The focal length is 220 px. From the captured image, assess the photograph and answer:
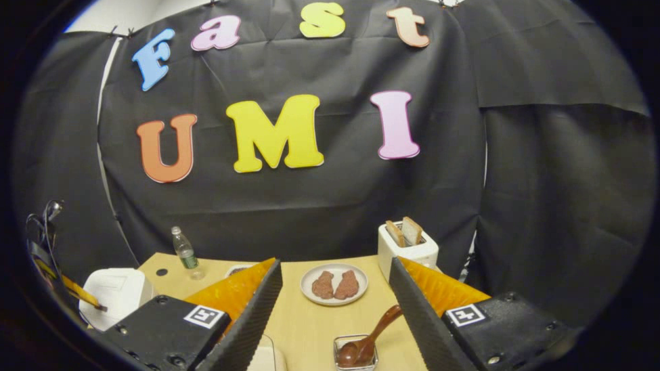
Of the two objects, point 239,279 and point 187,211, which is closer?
point 239,279

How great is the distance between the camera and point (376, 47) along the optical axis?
0.753 metres

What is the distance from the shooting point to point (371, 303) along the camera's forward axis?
1.644ft

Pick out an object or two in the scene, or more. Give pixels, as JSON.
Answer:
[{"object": "holder", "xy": [356, 357]}]

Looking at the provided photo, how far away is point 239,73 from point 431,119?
83.9 centimetres

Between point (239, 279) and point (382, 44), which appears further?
point (382, 44)

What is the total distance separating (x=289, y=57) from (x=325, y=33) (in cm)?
22.1

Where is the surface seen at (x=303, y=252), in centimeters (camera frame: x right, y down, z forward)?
(-10.9, 31.8, 85.9)

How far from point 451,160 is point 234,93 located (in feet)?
3.154

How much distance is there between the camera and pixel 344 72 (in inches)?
30.27

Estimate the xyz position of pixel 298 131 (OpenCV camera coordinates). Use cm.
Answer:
(-11.8, -23.1, 79.5)

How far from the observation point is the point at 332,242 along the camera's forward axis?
0.862 m

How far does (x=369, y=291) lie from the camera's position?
552 mm

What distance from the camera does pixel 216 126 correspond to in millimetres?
750

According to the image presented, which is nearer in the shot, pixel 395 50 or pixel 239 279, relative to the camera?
pixel 239 279

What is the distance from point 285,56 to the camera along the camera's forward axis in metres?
0.735

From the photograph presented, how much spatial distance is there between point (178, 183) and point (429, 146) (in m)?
1.071

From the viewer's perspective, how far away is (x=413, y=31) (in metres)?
0.747
